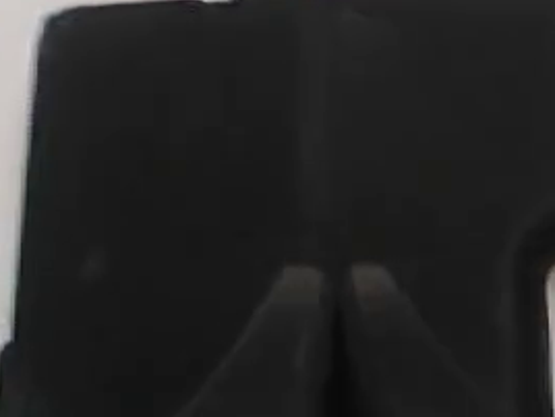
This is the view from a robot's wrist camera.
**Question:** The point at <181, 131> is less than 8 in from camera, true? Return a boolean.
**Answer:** False

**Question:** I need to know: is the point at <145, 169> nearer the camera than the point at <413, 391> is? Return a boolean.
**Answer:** False

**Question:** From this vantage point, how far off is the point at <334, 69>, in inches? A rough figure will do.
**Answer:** 13

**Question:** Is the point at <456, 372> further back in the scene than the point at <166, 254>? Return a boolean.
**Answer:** False

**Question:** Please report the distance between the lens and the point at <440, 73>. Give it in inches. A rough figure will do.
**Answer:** 13

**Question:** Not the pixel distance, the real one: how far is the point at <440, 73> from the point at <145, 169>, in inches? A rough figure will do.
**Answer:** 4

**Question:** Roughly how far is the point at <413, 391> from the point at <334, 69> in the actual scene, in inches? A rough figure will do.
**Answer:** 10

